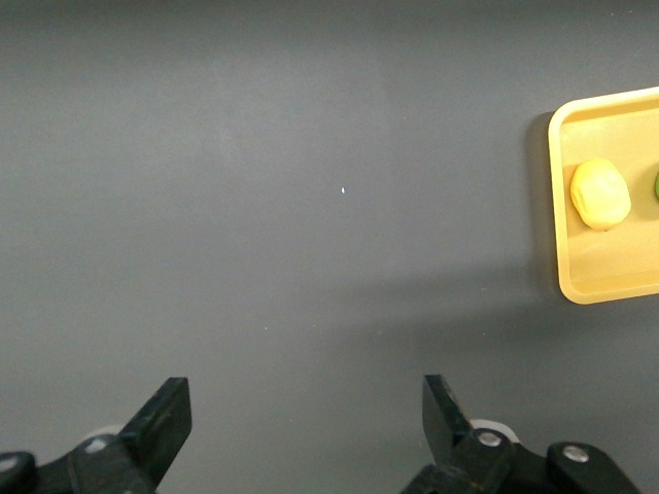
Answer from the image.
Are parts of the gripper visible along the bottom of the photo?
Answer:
Yes, they are.
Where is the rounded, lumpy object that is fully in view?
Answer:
It is in the tray at the right side of the photo.
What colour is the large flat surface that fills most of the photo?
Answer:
Dark grey.
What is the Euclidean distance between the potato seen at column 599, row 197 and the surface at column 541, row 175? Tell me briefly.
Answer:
Straight-line distance, the potato seen at column 599, row 197 to the surface at column 541, row 175: 0.080m.
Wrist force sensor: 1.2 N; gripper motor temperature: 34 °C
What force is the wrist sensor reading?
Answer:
The wrist force sensor reads 1.2 N.
